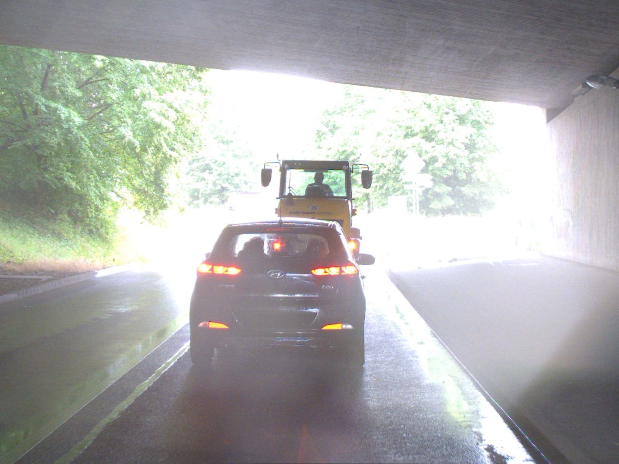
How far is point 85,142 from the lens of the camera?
124ft

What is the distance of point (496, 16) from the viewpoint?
25175 mm

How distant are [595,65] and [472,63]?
2.82m

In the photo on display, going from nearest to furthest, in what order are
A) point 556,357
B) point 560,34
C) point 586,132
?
1. point 556,357
2. point 560,34
3. point 586,132

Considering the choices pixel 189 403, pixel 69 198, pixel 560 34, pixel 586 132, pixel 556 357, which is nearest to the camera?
pixel 189 403

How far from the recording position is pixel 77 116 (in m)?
35.1

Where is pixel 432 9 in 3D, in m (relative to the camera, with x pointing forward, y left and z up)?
(24.64, -2.29, 4.12)

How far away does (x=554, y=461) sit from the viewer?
318 inches

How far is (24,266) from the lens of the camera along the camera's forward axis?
29.9 meters

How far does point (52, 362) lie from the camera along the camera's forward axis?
44.5 ft

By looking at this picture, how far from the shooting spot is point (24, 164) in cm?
4079

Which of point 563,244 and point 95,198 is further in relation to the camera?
point 95,198

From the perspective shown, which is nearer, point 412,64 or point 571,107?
point 412,64

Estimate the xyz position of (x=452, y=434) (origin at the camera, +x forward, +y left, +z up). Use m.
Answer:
(9.28, -1.00, -1.41)

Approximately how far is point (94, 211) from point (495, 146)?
3467cm

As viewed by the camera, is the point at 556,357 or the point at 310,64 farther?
the point at 310,64

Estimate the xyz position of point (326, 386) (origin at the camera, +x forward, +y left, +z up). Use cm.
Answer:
(1209, -16, -139)

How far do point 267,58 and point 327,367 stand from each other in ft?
62.0

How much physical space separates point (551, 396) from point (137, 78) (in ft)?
91.7

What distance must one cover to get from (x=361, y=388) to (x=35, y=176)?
31353mm

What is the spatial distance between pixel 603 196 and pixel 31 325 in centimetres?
1783

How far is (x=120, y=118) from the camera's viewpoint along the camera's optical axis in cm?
4256

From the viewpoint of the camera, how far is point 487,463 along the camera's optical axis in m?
8.20
